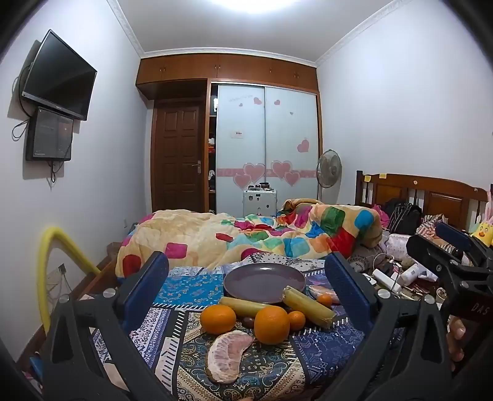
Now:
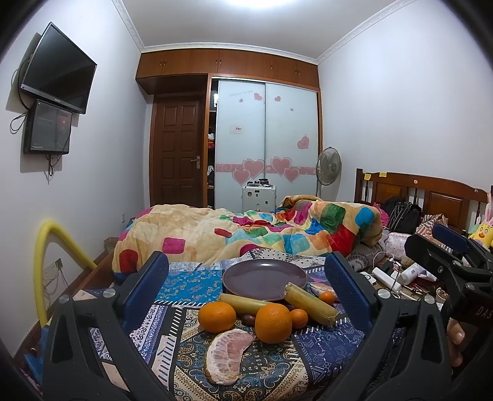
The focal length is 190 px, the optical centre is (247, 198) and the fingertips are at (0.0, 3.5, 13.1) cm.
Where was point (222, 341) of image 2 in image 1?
[222, 341]
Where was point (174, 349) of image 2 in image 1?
[177, 350]
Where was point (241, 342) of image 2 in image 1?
[241, 343]
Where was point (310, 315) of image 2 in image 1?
[307, 317]
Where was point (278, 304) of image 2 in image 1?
[276, 307]
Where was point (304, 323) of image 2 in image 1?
[302, 324]
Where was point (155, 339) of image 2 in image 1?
[159, 340]
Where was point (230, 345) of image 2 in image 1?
[230, 346]
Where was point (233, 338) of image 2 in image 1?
[233, 339]
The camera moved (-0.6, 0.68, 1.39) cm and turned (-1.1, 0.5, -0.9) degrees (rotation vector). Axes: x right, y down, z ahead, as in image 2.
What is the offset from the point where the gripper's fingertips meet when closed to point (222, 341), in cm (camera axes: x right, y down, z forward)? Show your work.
Same point in image 1: (222, 341)
Lens distortion: too large to triangulate
Depth ≈ 21.1 cm
Right of the camera ≈ -3.5 cm
Down from the camera ≈ 20.1 cm
From the fingertips = (right, down, depth) - fingertips = (-3.5, 20.1, 21.1) - (0.0, 3.5, 13.1) = (-3.5, 16.6, 8.0) cm
If I closed now, would that point be between the fingertips? no
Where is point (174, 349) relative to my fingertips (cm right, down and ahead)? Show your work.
Same point in image 1: (177, 350)
Lens distortion: too large to triangulate
Depth ≈ 20.1 cm
Right of the camera ≈ -10.8 cm
Down from the camera ≈ 22.5 cm
From the fingertips = (right, down, depth) - fingertips = (-10.8, 22.5, 20.1) - (0.0, 3.5, 13.1) = (-10.8, 19.0, 7.0) cm
If I closed now, would that point be between the fingertips? no
